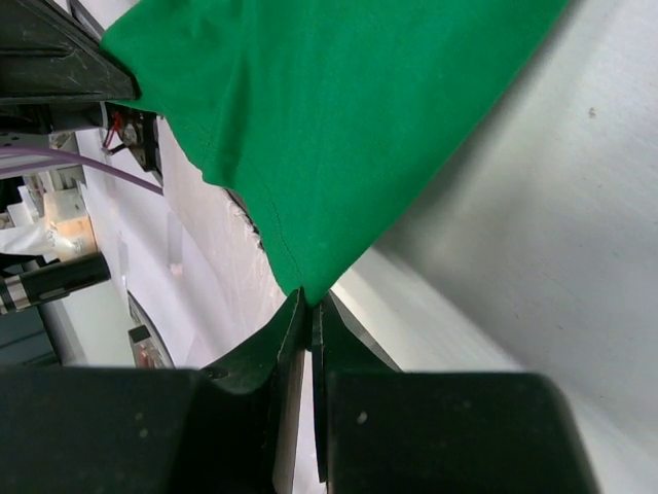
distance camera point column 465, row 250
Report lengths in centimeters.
14.2 centimeters
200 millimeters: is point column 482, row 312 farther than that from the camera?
no
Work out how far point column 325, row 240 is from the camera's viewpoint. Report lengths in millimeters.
152 millimeters
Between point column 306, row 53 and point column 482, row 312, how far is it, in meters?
0.121 meters
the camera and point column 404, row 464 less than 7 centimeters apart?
yes
